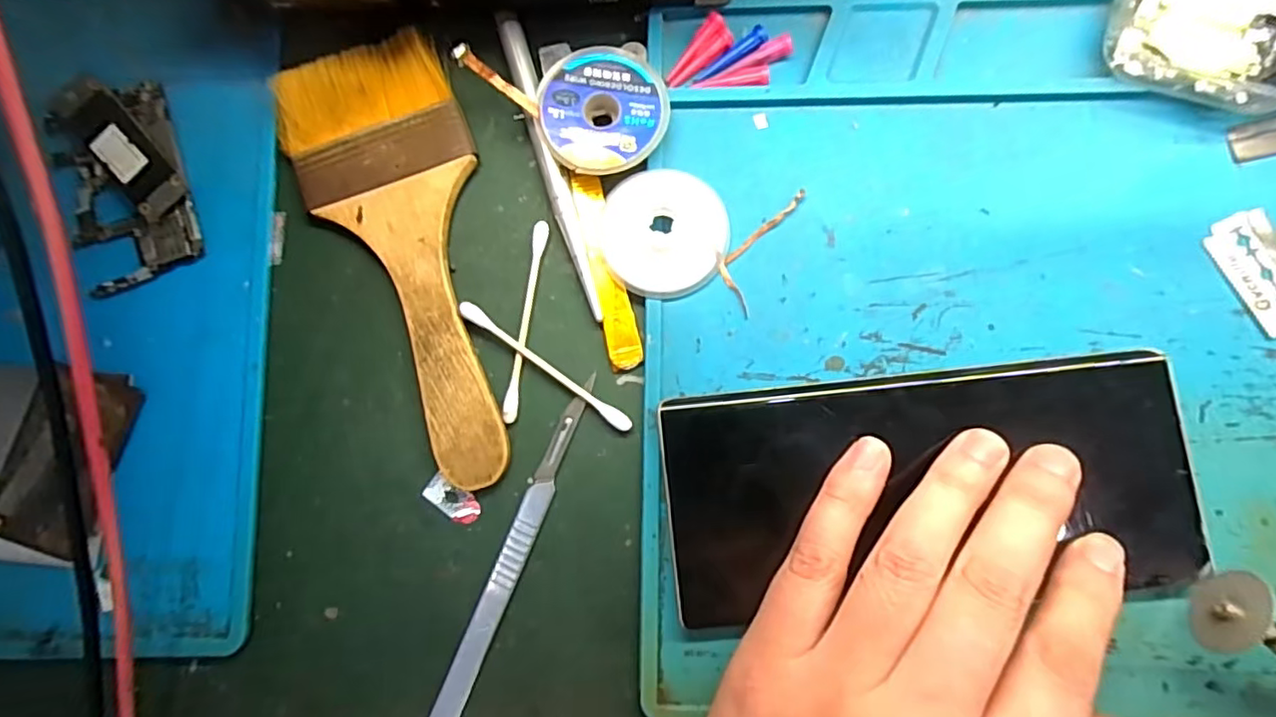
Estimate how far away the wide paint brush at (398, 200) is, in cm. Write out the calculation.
Edges: (324, 55), (501, 477)
True size across the line of sight ~ 16.0 cm
Size in pixels = sqrt((501 - 324)**2 + (477 - 55)**2) = 458 px
Focal length ~ 610 px
Depth = focal length * true size / size in pixels = 610 * 16.0 / 458 = 21.3 cm
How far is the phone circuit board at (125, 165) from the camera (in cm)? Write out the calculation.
Edges: (86, 76), (143, 284)
True size across the line of sight ~ 7.7 cm
Size in pixels = sqrt((143 - 86)**2 + (284 - 76)**2) = 216 px
Depth = focal length * true size / size in pixels = 610 * 7.7 / 216 = 21.7 cm
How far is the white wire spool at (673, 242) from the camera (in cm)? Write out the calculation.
Edges: (599, 233), (730, 233)
True size across the line of sight ~ 4.4 cm
Size in pixels = 730 - 599 = 131 px
Depth = focal length * true size / size in pixels = 610 * 4.4 / 131 = 20.5 cm
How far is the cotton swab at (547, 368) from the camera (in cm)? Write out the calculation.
Edges: (459, 303), (630, 429)
True size across the line of sight ~ 7.3 cm
Size in pixels = sqrt((630 - 459)**2 + (429 - 303)**2) = 212 px
Depth = focal length * true size / size in pixels = 610 * 7.3 / 212 = 21.0 cm
